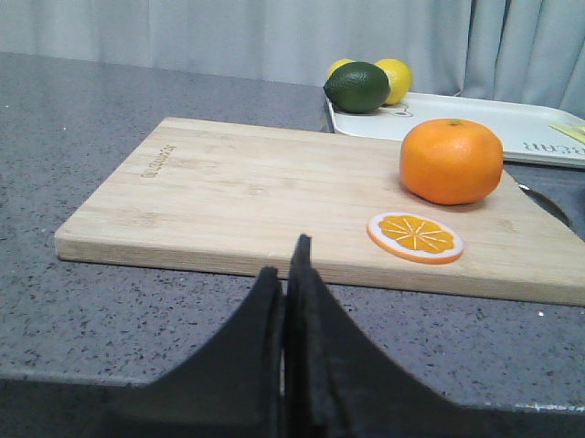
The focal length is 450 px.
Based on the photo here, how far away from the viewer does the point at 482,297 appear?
262mm

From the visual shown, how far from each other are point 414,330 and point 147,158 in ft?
0.782

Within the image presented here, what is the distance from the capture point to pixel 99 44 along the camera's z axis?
73.8 centimetres

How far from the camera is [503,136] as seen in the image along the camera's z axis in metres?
0.576

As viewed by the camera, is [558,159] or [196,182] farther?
[558,159]

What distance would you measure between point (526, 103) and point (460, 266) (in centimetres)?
64.0

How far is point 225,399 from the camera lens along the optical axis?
0.062m

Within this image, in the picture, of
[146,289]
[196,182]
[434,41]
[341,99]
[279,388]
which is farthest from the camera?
[434,41]

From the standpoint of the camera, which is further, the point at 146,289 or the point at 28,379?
the point at 146,289

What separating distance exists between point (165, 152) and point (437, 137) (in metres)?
0.214

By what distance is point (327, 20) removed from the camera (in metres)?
0.725

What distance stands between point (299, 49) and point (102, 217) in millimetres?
557

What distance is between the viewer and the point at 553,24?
28.51 inches

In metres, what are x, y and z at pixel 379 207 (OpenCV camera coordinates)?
(0.062, 0.006, 0.321)

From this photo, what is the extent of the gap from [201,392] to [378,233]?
22.3cm

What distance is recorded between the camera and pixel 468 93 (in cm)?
77.5

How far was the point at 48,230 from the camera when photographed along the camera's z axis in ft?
0.912

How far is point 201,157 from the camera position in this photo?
369 mm

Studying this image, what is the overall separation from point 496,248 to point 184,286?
0.632ft

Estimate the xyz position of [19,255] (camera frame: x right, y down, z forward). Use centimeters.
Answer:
(-15.3, 3.2, 25.2)

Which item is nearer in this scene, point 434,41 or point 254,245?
point 254,245

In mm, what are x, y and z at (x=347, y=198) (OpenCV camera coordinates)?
(40, 0, 329)

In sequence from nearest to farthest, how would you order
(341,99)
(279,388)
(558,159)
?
(279,388)
(558,159)
(341,99)
